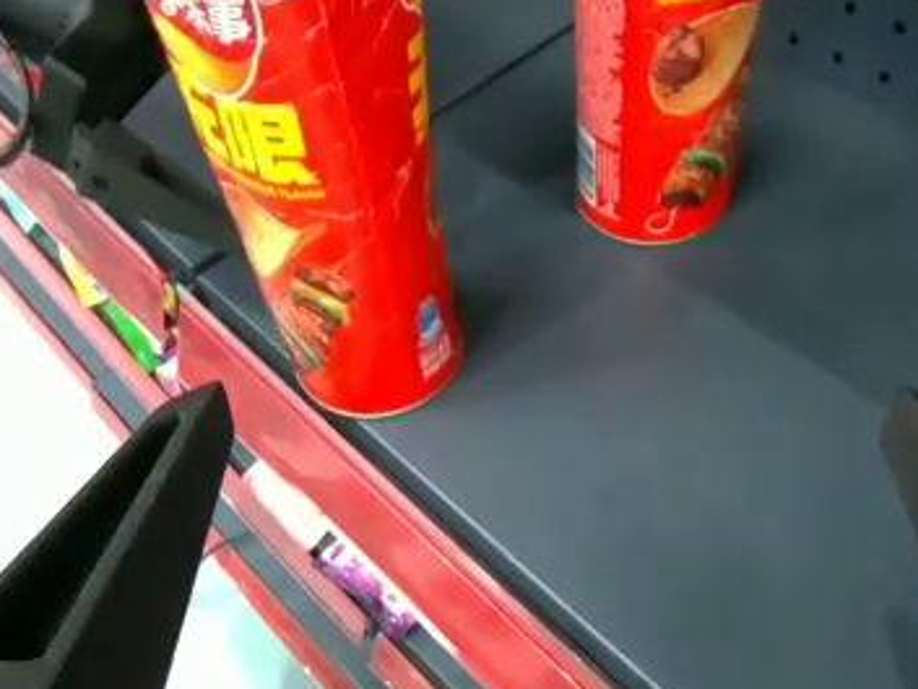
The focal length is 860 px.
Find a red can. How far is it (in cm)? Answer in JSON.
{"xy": [667, 24], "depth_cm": 27.5}
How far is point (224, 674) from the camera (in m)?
1.208
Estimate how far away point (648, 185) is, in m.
0.334
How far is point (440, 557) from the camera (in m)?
0.290
